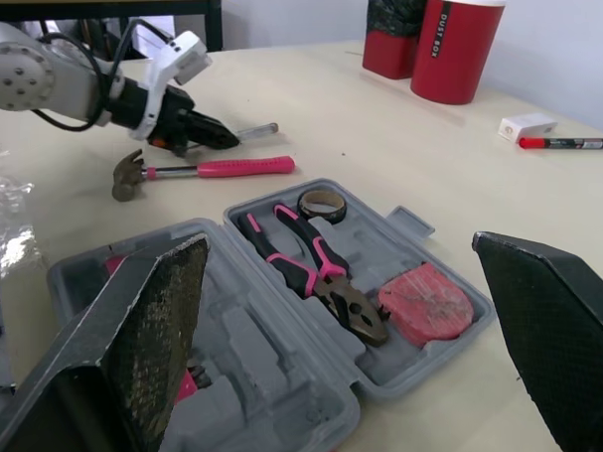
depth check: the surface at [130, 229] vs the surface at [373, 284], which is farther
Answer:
The surface at [130, 229]
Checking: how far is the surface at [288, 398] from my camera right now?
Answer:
Roughly 21.3 centimeters
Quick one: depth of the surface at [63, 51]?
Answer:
Roughly 33.0 centimeters
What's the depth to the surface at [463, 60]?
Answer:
Roughly 59.3 centimeters
